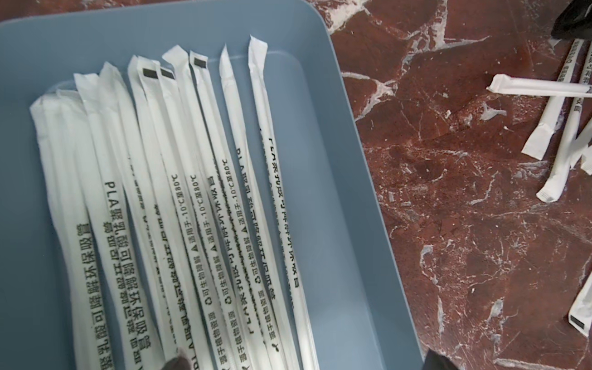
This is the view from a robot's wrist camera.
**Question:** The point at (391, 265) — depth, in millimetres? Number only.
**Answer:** 162

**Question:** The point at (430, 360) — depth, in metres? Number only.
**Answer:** 0.086

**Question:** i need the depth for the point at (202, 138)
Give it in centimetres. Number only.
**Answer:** 19.2

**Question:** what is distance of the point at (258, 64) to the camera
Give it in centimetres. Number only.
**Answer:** 21.2

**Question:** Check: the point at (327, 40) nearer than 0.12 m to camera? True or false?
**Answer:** false

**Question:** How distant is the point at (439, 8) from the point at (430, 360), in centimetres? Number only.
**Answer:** 26.2

